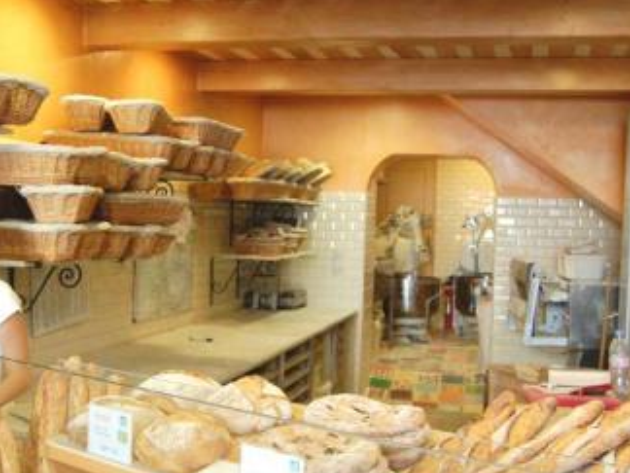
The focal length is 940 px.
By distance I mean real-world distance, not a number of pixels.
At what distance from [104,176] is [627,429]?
8.75ft

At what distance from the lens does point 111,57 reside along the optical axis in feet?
17.7

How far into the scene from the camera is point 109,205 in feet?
12.8

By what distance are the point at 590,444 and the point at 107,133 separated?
137 inches

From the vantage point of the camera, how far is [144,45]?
507cm

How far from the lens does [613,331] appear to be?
20.9 ft

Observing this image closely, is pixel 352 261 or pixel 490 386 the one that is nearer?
pixel 490 386

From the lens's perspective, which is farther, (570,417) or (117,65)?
(117,65)

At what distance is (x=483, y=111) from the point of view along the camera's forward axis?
793 centimetres

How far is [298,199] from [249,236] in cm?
62

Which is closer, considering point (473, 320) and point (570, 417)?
point (570, 417)

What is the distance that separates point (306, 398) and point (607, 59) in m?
3.28

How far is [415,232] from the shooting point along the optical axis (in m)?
14.1

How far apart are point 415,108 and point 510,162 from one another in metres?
0.95

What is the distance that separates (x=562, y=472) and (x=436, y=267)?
1439cm

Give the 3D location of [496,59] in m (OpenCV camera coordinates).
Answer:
(1.28, -1.25, 6.80)

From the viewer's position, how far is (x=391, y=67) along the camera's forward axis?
6908 mm

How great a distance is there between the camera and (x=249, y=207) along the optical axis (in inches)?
314

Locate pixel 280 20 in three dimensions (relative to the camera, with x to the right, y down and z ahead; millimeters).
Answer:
(-185, -1163, 5076)

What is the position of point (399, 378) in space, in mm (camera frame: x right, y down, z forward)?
(877, 1485, 9993)

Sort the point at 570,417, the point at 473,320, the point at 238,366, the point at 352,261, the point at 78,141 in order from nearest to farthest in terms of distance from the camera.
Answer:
the point at 570,417, the point at 78,141, the point at 238,366, the point at 352,261, the point at 473,320

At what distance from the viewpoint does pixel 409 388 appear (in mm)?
9575

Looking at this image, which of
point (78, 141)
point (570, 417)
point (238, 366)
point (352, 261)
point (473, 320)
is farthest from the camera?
point (473, 320)
